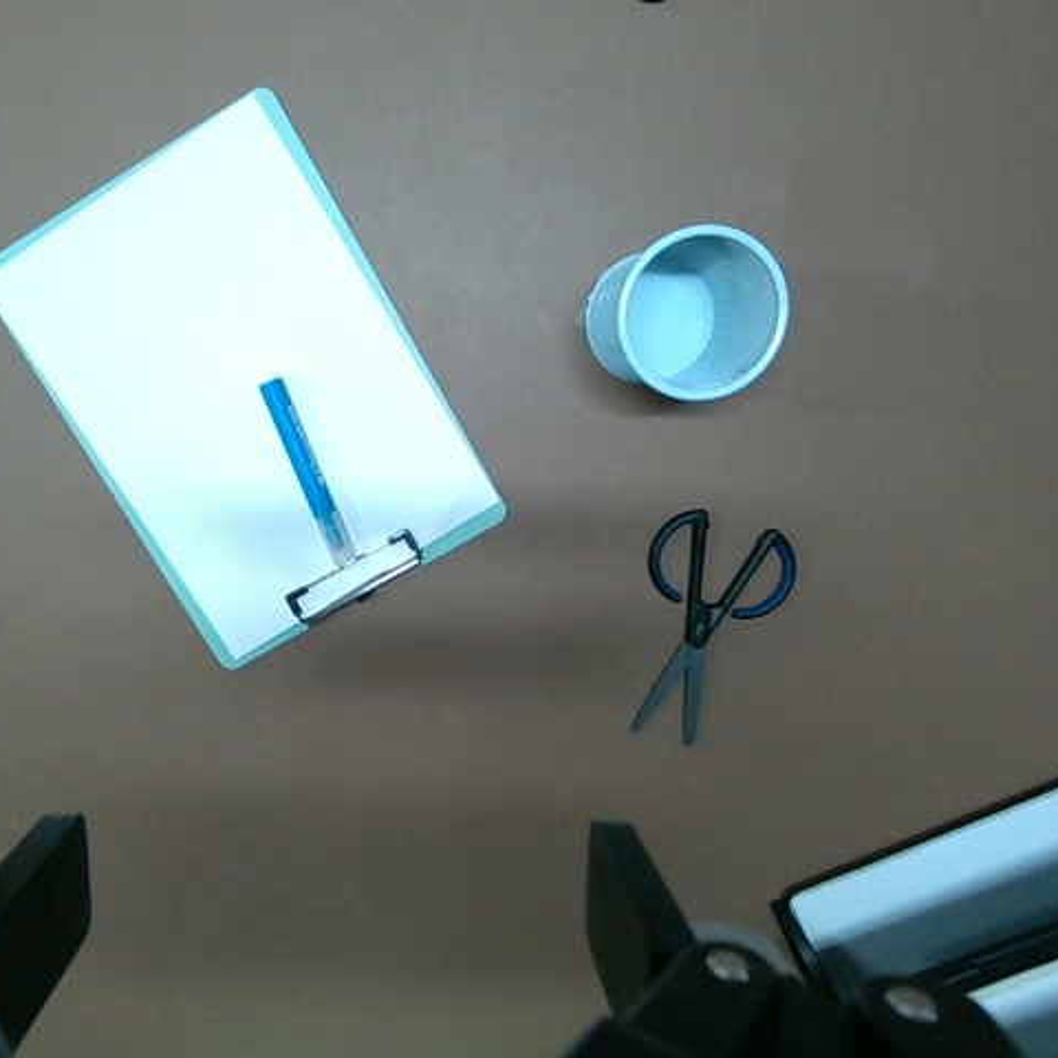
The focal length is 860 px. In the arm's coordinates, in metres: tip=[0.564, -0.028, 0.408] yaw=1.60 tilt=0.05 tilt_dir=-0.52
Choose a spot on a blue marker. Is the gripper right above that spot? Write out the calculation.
Blue marker: pixel (276, 395)
Where the gripper would land: (395, 526)
Error right in the picture ~ -0.074 m
Error up in the picture ~ 0.086 m
Picture right, in the arm's axes = (cos(yaw), sin(yaw)) = (cos(1.60), sin(1.60)) = (-0.029, 1.000)
Picture up, in the arm's axes = (-sin(yaw), cos(yaw)) = (-1.000, -0.029)
Move = error right * picture right + error up * picture up = -0.074 * (-0.029, 1.000) + 0.086 * (-1.000, -0.029) = (-0.084, -0.076) m
Target = tip + move = (0.564, -0.028) + (-0.084, -0.076) = (0.480, -0.104) m
Distance to move = sqrt((-0.084)**2 + (-0.076)**2) = 0.113 m
Lined up (within 0.02 m)? 0.113 >= 0.02, so no
